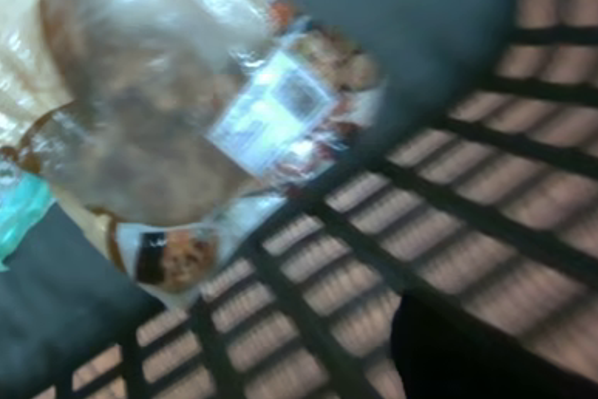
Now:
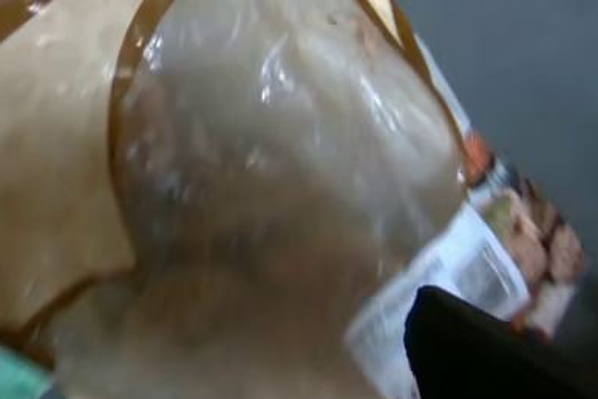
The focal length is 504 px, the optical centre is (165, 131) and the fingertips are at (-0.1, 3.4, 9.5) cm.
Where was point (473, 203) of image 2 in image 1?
[279, 45]
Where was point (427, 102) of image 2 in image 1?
out of view
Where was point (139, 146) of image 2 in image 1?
[63, 36]
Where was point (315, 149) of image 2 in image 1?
[168, 24]
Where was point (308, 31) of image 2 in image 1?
out of view
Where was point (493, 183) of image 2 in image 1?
[294, 31]
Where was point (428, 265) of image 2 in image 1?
[256, 88]
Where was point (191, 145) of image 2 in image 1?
[94, 33]
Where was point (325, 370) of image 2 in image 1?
[203, 158]
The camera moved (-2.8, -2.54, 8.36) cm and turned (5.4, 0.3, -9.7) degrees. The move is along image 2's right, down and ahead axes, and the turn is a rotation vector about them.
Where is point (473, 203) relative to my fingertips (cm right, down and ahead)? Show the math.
Same point in image 1: (279, 45)
Lens distortion: small
Without the rotation = (279, 45) rotated by (-5.4, -0.3, 9.7) degrees = (284, 113)
Disparity in x = 284 - 473 = -189 px
Pixels from centre = 284 - 165 = 119 px
Depth = (focal length * move right - pixels from centre * move ahead) / disparity = (504 * (-2.8) - 119 * 8.36) / (-189) = (-1411.2 - 994.84) / (-189) = -2406.04 / (-189) = 12.7 cm
Right of the camera = (x - centre x) * depth / focal length = (473 - 165) * 12.7 / 504 = 7.8 cm
Down from the camera = (y - centre y) * depth / focal length = (203 - 131) * 12.7 / 504 = 1.8 cm
Offset = (right, down, depth) - fingertips = (7.8, 1.8, 12.7) - (-0.1, 3.4, 9.5) = (7.9, -1.6, 3.2) cm
Between the fingers? no
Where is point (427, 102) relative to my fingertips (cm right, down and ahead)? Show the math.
Same point in image 1: out of view, so can't triangulate
Estimated depth: about 11.8 cm
Right of the camera = (x - centre x) * depth / focal length = (427 - 165) * 11.8 / 504 = 6.1 cm
Down from the camera = (y - centre y) * depth / focal length = (102 - 131) * 11.8 / 504 = -0.7 cm
Offset = (right, down, depth) - fingertips = (6.1, -0.7, 11.8) - (-0.1, 3.4, 9.5) = (6.2, -4.1, 2.3) cm
Between the fingers? no
